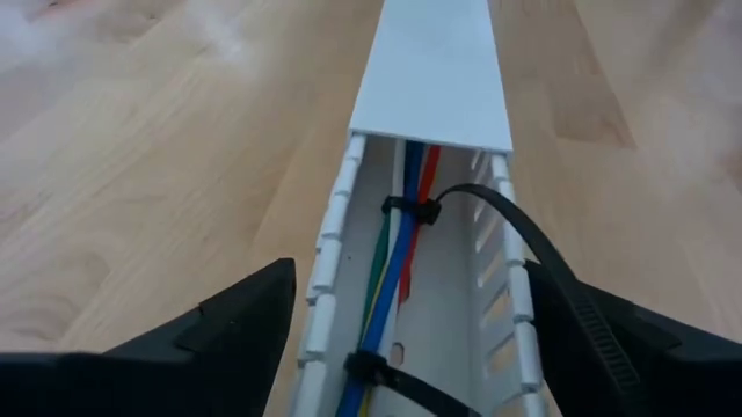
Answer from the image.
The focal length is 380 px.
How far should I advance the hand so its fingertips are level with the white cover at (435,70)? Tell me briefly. 54 millimeters.
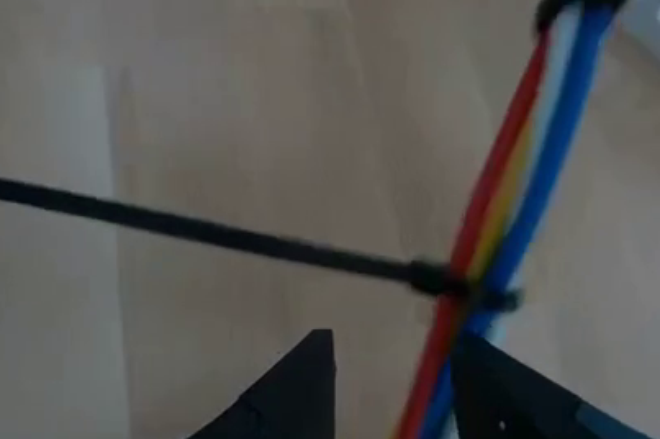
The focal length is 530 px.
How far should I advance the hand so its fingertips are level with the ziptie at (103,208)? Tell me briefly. 58 millimeters.
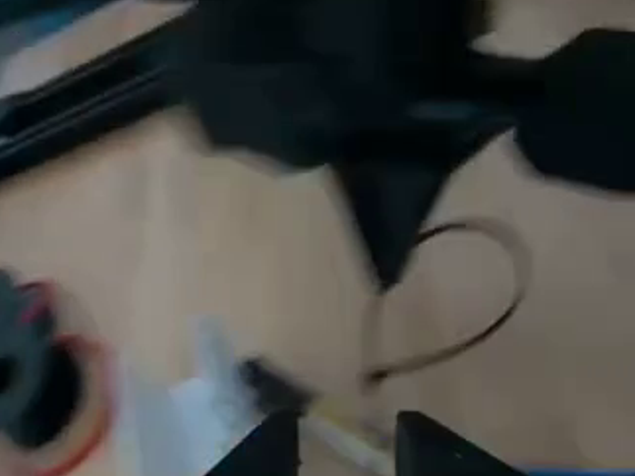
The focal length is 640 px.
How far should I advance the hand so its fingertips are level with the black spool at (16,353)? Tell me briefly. 232 millimeters.
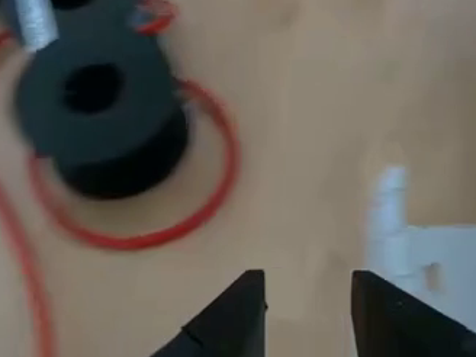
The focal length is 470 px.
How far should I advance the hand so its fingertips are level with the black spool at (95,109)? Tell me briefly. 85 millimeters.
